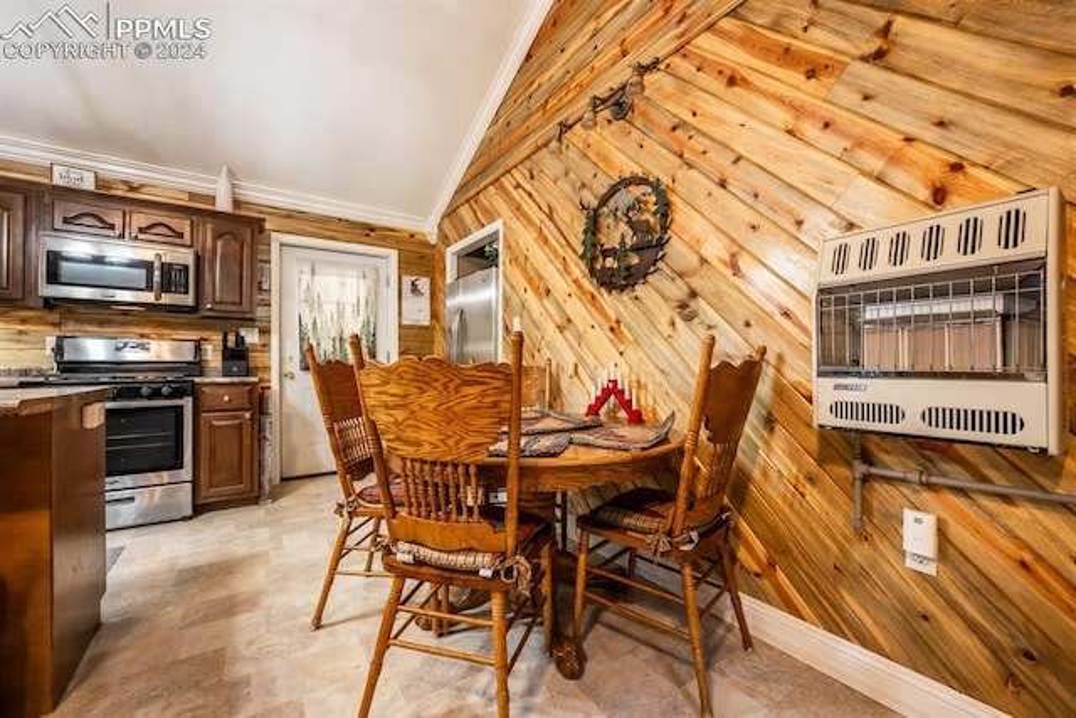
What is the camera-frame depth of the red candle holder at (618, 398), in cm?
216.0
